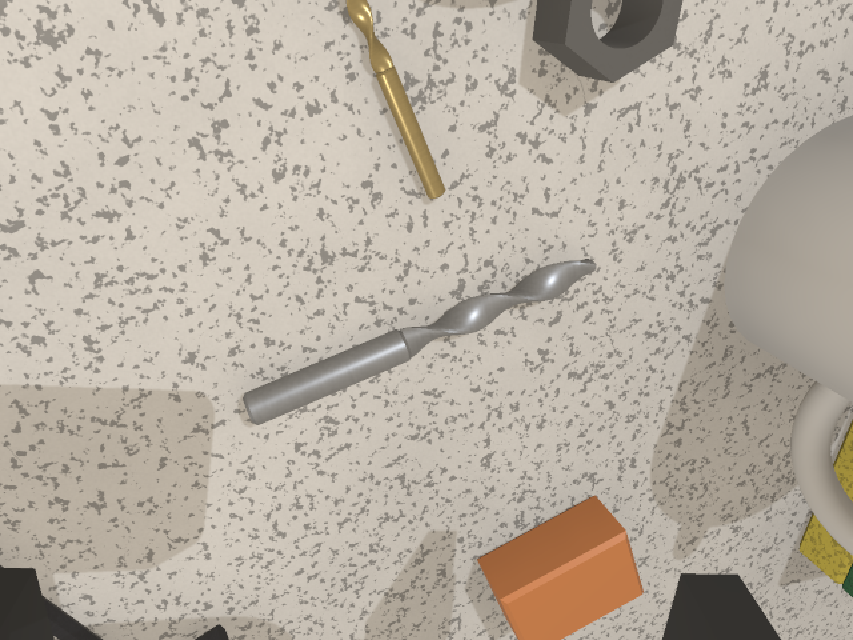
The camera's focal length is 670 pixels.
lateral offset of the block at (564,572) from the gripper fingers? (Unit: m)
right 0.061 meters
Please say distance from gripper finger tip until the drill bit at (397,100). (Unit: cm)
~10.1 centimeters
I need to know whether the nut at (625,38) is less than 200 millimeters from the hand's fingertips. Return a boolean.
true
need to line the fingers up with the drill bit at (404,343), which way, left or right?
right
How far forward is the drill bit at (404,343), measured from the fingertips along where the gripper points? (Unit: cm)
~5.9 centimeters
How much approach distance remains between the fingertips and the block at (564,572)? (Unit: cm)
~6.3 centimeters
